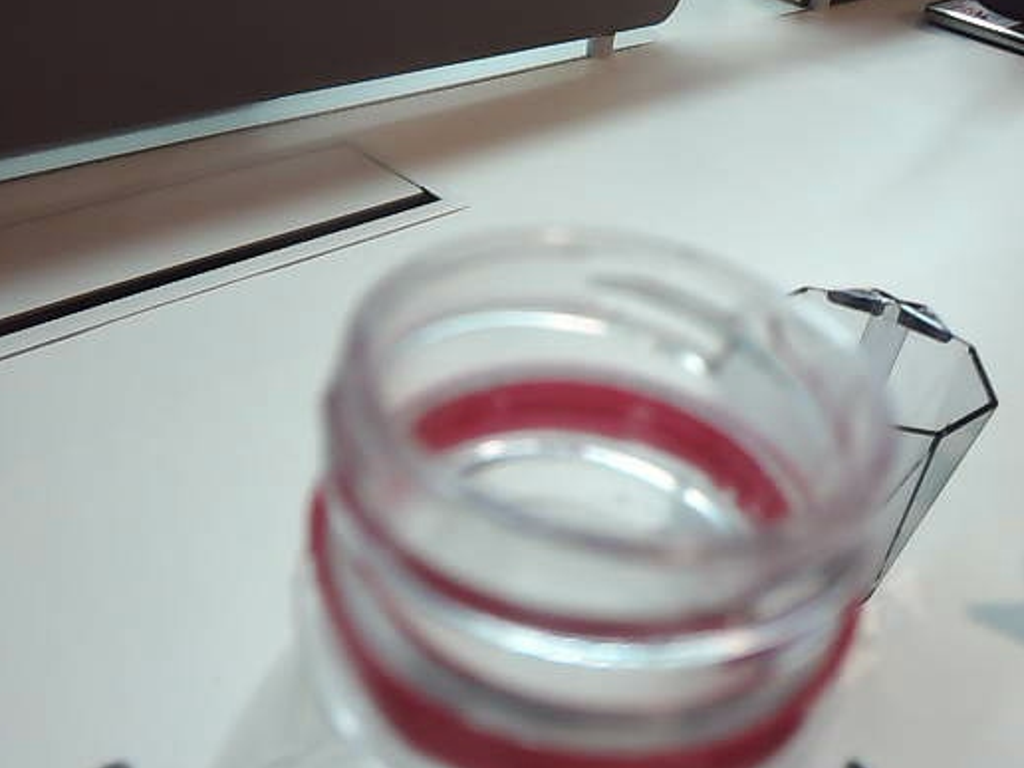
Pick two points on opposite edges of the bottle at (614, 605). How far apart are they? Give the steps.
Real size ~ 20.0 cm
Opposite edges: (306, 560), (850, 640)
Size in pixels = sqrt((850 - 306)**2 + (640 - 560)**2) = 550 px
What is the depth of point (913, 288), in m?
0.55
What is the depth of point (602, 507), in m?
0.37
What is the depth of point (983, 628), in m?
0.34
